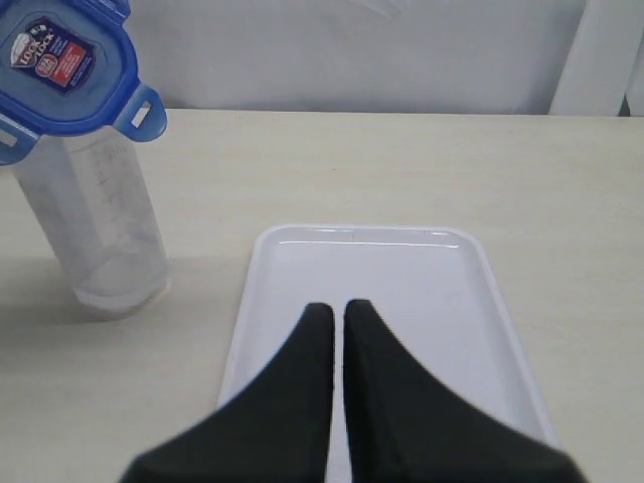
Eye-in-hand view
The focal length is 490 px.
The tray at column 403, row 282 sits 406 mm from the camera.
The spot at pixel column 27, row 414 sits 307 mm from the camera.
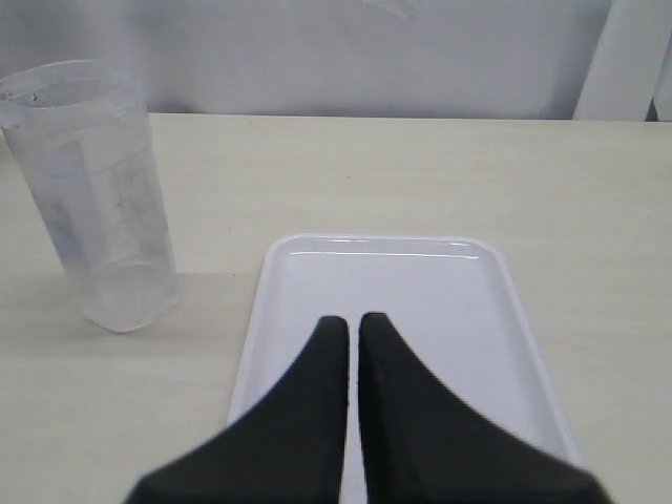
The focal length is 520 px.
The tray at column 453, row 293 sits 408 mm from the camera.
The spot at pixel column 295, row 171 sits 568 mm from the camera.
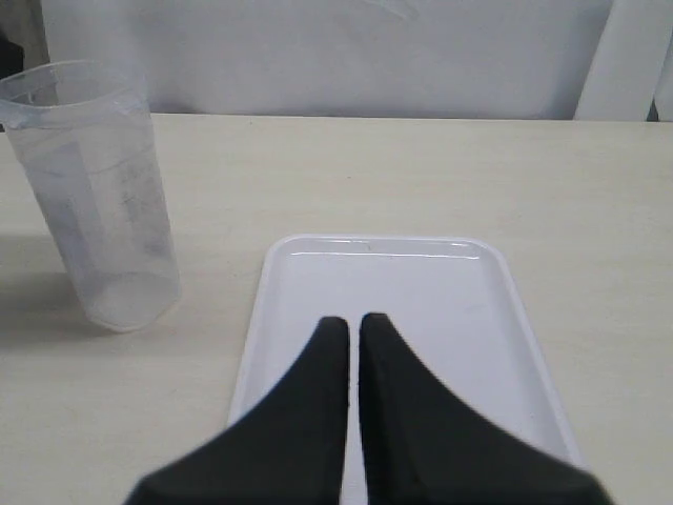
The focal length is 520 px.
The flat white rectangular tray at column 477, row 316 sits 390 mm from the camera.
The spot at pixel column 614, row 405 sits 329 mm from the camera.
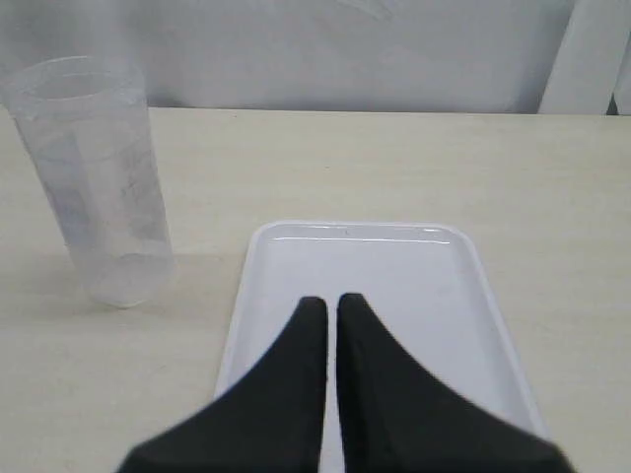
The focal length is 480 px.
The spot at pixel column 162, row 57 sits 662 mm from the camera.
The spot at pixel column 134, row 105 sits 302 mm from the camera.
